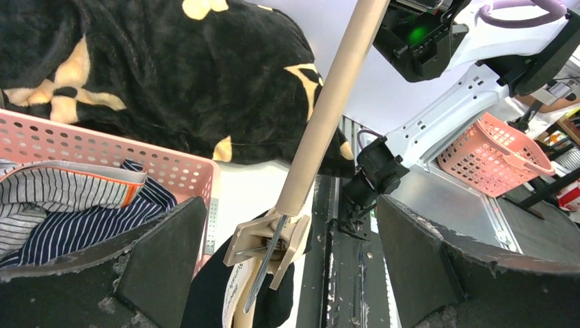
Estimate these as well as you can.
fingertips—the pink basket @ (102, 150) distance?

342 mm.

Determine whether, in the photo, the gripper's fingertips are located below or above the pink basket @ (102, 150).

Below.

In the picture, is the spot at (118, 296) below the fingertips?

Yes.

